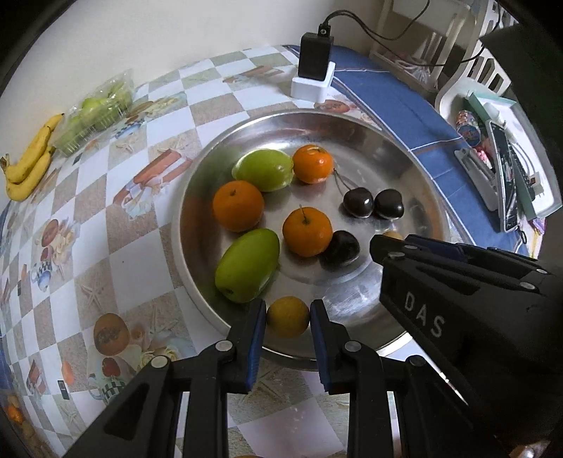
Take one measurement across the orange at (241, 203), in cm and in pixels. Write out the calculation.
True size ≈ 4.0 cm
Edges: (215, 217), (261, 194)
Apparent size = √((261 − 215)² + (217 − 194)²) = 51 px
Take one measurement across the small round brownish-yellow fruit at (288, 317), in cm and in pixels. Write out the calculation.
True size ≈ 2.4 cm
Edges: (288, 296), (288, 338)
Apparent size = 338 − 296 = 42 px
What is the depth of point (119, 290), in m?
0.15
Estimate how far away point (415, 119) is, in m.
0.26
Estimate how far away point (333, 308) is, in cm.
16.1
